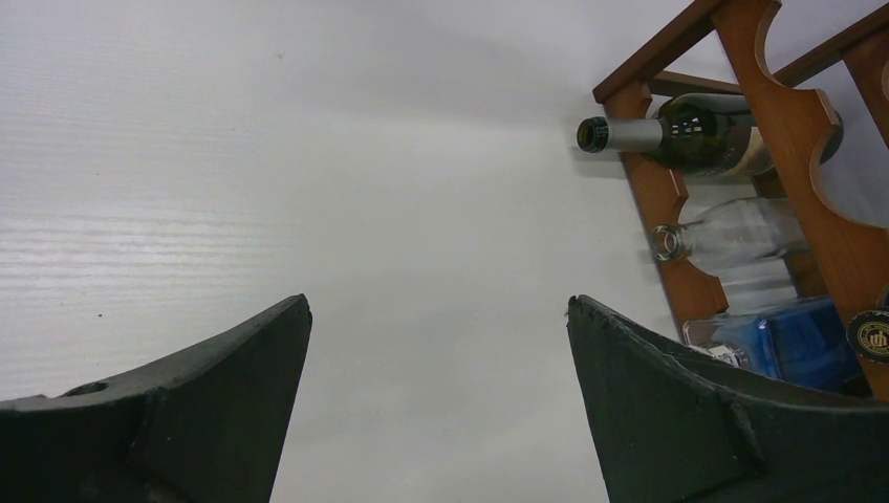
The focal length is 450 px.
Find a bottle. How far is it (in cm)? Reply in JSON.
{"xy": [698, 138], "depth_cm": 38.4}
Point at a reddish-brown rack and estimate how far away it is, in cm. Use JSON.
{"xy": [844, 271], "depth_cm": 27.6}
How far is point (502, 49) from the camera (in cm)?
39.8
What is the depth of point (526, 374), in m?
0.304
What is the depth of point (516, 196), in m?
0.351
